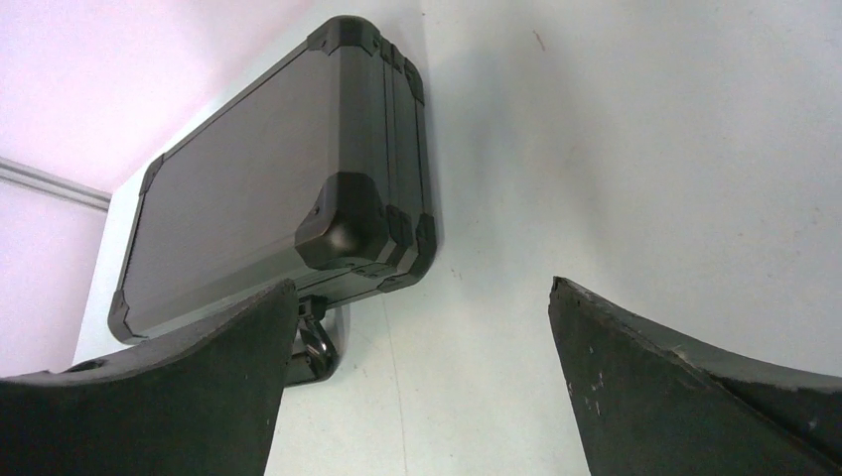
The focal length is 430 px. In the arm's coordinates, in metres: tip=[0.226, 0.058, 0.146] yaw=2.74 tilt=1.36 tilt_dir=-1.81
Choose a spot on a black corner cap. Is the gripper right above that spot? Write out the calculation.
Black corner cap: pixel (346, 30)
Going straight down, the gripper lands at: (562, 343)
Offset right in the picture ≈ -0.091 m
Offset up in the picture ≈ 0.220 m
Picture right, in the arm's axes = (cos(yaw), sin(yaw)) = (cos(2.74), sin(2.74)) = (-0.920, 0.391)
Picture up, in the arm's axes = (-sin(yaw), cos(yaw)) = (-0.391, -0.920)
Move = offset right × picture right + offset up × picture up = -0.091 × (-0.920, 0.391) + 0.220 × (-0.391, -0.920) = (-0.002, -0.238) m
New position = tip + move = (0.226, 0.058) + (-0.002, -0.238) = (0.224, -0.180) m
Distance to move = √((-0.002)² + (-0.238)²) = 0.238 m
Lined up (within 0.02 m)? 0.238 ≥ 0.02, so no
